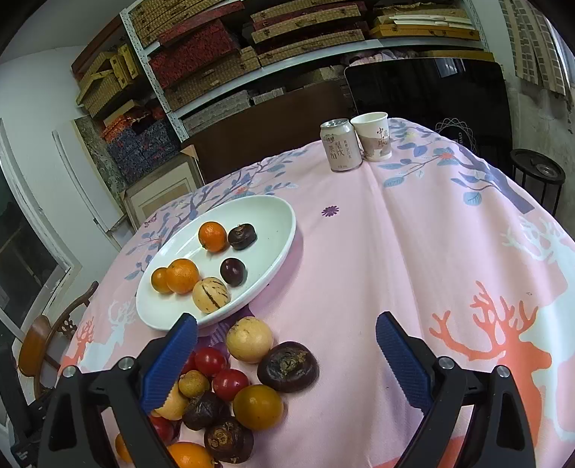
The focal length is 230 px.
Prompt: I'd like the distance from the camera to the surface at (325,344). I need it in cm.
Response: 17.6 cm.

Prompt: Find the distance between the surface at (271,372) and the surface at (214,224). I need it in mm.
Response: 228 mm.

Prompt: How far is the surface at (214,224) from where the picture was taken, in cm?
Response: 32.4 cm.

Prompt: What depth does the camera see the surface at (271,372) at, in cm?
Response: 15.2 cm.

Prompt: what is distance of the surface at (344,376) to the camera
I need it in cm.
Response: 14.7 cm.

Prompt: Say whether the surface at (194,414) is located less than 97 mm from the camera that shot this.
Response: No.

